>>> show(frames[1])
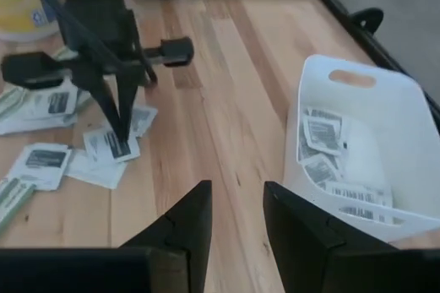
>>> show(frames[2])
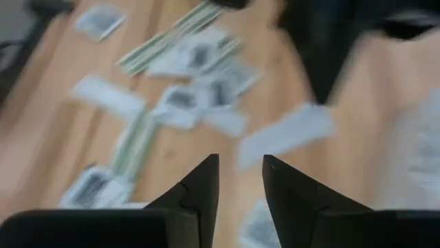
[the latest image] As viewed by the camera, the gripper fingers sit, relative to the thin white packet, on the right.
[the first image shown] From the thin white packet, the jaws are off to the right as seen in the photo.
